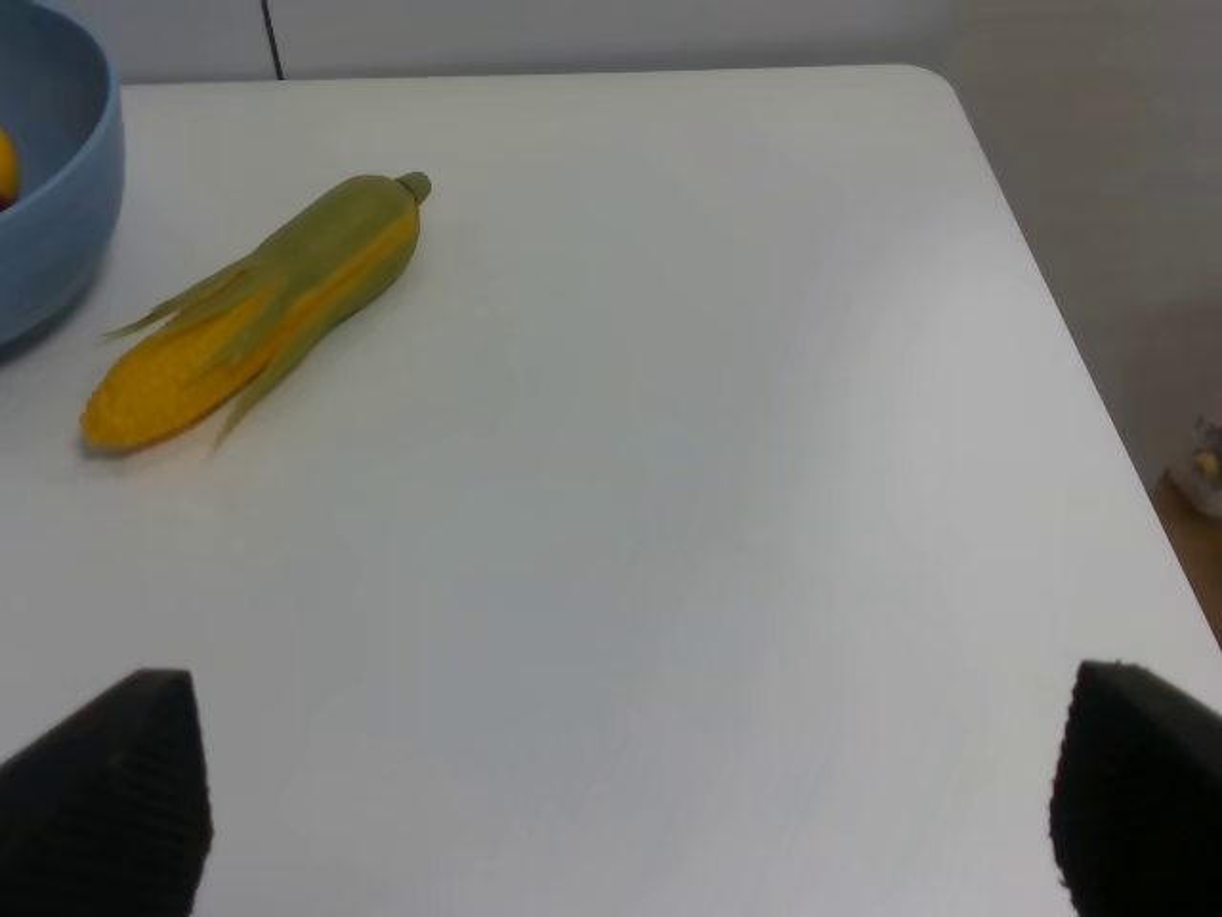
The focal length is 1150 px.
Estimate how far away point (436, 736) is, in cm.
40.6
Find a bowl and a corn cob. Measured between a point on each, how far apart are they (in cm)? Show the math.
Bowl: pixel (62, 119), depth ≈ 52.5 cm
Corn cob: pixel (249, 323), depth ≈ 48.1 cm
Gap across the image ≈ 13.8 cm
Depth gap = 52.5 - 48.1 = 4.4 cm
Straight-line distance = √(gap across the image² + depth gap²) = √(13.8² + 4.4²) = 14.5 cm
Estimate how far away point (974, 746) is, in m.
0.406
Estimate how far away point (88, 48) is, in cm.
49.2
